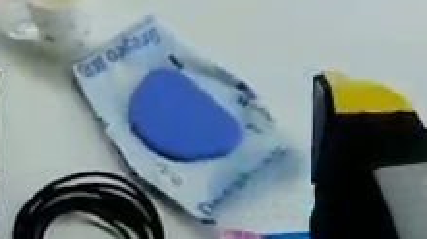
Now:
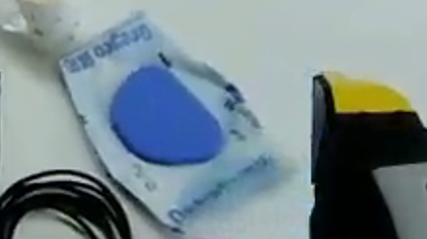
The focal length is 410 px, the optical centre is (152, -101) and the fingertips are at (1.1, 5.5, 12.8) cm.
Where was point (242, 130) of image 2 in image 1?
[258, 124]
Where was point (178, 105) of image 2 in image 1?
[193, 104]
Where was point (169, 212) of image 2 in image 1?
[198, 205]
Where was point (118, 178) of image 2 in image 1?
[145, 176]
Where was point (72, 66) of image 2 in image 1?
[86, 71]
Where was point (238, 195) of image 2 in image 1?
[262, 184]
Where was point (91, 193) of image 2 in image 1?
[119, 194]
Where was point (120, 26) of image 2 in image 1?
[131, 30]
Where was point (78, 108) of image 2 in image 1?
[96, 111]
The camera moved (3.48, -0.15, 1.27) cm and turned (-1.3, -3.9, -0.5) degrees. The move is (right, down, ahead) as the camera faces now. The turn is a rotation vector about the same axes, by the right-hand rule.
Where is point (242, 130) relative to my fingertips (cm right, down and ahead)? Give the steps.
Match in image 1: (258, 124)
Lens distortion: noticeable, but triangulation still works here
Corrected for the turn = (258, 124) rotated by (1.3, 3.9, 0.5) degrees = (285, 117)
Parallax in x = 285 - 242 = 43 px
Pixels from centre = 285 - 152 = 133 px
Depth = (focal length * move right - pixels from centre * move ahead) / parallax = (410 * 3.48 - 133 * 1.27) / 43 = (1426.8 - 168.91) / 43 = 1257.89 / 43 = 29.3 cm
Right of the camera ~ 7.4 cm
Down from the camera ~ 19.0 cm
From the fingertips = (right, down, depth) - fingertips = (7.4, 19.0, 29.3) - (1.1, 5.5, 12.8) = (6.3, 13.5, 16.5) cm
If I closed now, would that point be between the fingertips? no
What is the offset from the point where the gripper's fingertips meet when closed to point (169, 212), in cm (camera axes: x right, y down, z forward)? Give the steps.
Match in image 1: (198, 205)
Lens distortion: too large to triangulate
Depth by eye ~ 21.9 cm
Right of the camera ~ 1.1 cm
Down from the camera ~ 21.5 cm
From the fingertips = (right, down, depth) - fingertips = (1.1, 21.5, 21.9) - (1.1, 5.5, 12.8) = (0.0, 16.0, 9.1) cm
If I closed now, would that point be between the fingertips? no
